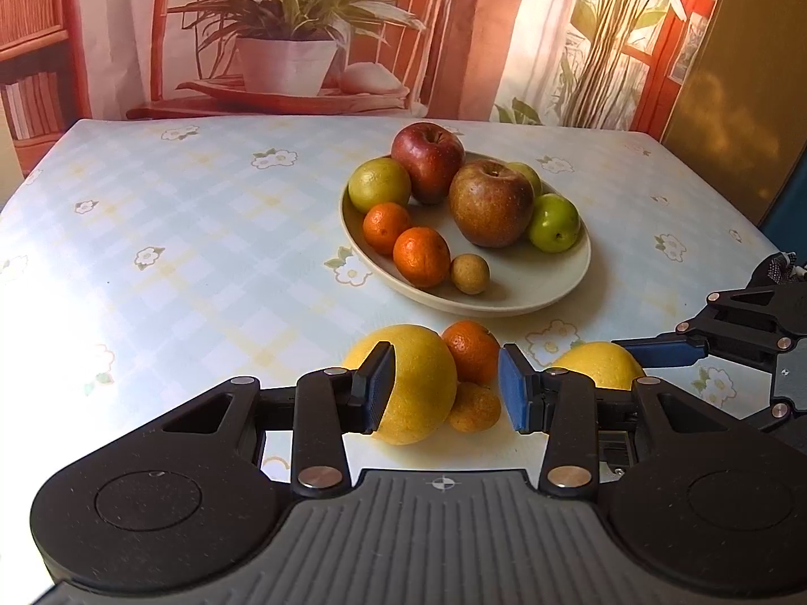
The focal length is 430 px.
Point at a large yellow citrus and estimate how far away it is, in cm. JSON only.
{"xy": [423, 397], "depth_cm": 18.1}
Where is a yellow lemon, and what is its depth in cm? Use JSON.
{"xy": [608, 363], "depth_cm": 19.3}
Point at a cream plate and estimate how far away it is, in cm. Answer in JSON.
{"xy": [529, 279], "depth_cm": 31.2}
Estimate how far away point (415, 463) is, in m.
0.197
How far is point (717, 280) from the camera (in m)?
0.365
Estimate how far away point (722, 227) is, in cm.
45.3
